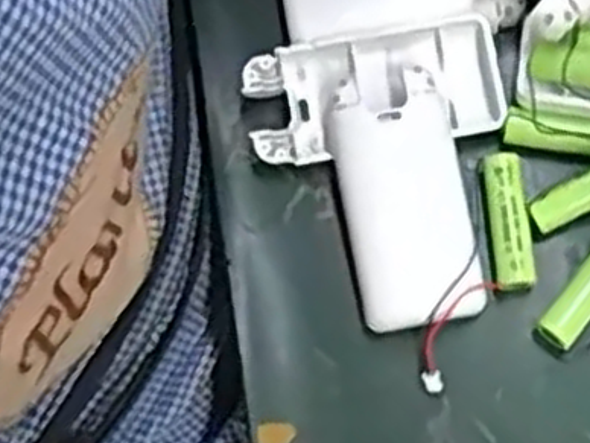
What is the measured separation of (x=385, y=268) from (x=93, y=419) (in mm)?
123

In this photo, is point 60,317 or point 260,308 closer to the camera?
point 60,317

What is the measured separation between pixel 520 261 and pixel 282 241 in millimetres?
89

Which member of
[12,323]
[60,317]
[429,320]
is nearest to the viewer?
[12,323]

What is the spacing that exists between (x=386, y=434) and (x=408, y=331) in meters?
0.038

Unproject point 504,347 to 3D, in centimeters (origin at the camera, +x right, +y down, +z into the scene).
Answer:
(7.5, 4.6, 37.2)

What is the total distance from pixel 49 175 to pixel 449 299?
0.492 feet

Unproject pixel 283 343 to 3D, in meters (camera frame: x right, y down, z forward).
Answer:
(-0.004, 0.044, 0.377)

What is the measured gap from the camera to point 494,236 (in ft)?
1.212

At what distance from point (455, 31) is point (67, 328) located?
0.179m

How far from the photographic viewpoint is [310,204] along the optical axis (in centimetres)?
39.2

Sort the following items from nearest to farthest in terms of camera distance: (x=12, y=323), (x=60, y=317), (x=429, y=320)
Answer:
(x=12, y=323), (x=60, y=317), (x=429, y=320)

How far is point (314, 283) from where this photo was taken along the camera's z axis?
385 mm

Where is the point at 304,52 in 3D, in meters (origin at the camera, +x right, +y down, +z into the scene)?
(0.004, -0.065, 0.396)

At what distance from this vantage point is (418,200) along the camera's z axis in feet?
1.212

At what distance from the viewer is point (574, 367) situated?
36.8 centimetres

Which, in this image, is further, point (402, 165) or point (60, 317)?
point (402, 165)

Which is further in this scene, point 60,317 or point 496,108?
point 496,108

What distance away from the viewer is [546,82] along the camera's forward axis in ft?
1.256

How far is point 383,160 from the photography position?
1.223 feet

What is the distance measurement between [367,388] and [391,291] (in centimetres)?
3.6

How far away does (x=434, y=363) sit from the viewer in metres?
0.368

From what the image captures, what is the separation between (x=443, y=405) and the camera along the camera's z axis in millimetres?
368
